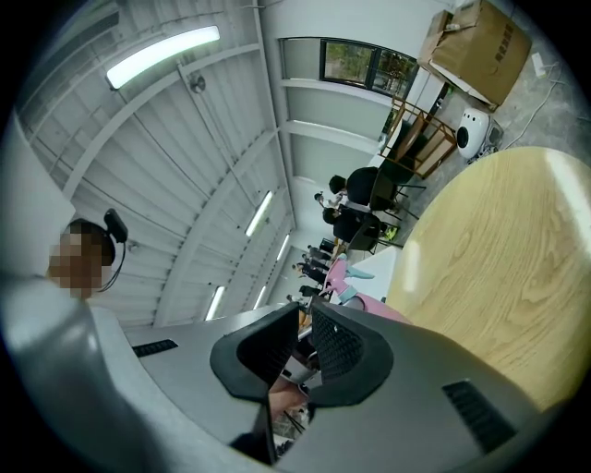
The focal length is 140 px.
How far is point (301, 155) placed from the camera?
321.6cm

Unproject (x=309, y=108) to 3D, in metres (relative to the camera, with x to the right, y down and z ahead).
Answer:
(0.193, -2.357, 2.109)

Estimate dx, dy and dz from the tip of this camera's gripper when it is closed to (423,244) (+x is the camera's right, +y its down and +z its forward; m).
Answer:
(0.367, -0.021, 0.219)

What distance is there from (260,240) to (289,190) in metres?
1.697

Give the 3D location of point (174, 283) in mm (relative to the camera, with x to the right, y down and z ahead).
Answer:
(-1723, 691, 1486)

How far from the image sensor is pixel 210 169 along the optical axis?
169.2 centimetres

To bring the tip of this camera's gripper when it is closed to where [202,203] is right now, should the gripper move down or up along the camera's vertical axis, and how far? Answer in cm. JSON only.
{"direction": "up", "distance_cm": 49.0}

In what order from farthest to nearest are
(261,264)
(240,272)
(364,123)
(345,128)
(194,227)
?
(261,264) > (240,272) > (345,128) > (364,123) > (194,227)

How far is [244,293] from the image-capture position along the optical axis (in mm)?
3681

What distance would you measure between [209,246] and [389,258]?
2.566 metres

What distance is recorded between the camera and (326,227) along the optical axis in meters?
3.967

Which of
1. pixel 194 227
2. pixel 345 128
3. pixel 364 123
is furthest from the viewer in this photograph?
pixel 345 128

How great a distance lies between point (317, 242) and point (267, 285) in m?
1.892

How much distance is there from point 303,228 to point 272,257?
119.9 centimetres

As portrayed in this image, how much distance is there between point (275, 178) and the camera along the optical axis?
3.646 meters

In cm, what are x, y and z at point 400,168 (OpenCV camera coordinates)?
(142.8, -91.8, 162.0)

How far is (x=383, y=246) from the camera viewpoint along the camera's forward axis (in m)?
1.954

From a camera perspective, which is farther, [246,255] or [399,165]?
[246,255]

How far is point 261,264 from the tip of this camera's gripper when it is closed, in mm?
4004

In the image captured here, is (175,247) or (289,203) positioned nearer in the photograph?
(175,247)

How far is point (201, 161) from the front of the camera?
4.930 feet

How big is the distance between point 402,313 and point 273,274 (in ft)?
12.440

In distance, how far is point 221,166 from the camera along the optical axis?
1858 millimetres

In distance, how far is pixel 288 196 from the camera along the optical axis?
403.7cm

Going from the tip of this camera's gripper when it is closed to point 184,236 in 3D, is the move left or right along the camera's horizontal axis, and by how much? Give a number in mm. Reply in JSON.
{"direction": "left", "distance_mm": 1632}

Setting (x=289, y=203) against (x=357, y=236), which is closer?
(x=357, y=236)

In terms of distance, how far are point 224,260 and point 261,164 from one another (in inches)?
88.70
